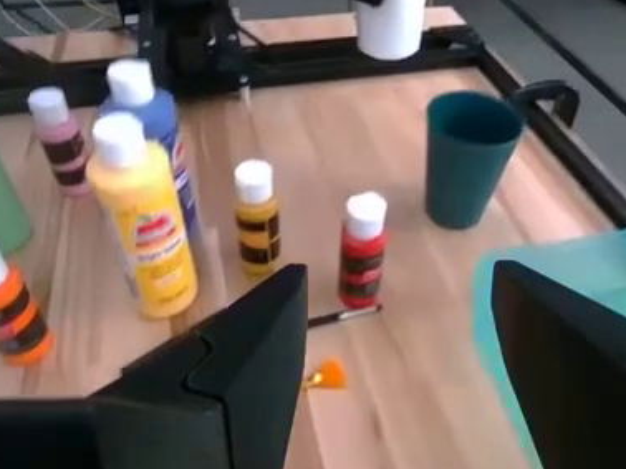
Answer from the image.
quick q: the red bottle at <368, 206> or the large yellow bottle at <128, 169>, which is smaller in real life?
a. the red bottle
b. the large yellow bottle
a. the red bottle
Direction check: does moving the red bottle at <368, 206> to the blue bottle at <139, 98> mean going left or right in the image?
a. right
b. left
b. left
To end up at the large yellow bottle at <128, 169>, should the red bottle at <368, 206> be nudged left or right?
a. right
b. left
b. left
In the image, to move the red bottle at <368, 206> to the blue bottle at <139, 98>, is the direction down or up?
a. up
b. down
a. up
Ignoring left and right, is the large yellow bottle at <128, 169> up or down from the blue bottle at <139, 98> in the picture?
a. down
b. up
a. down
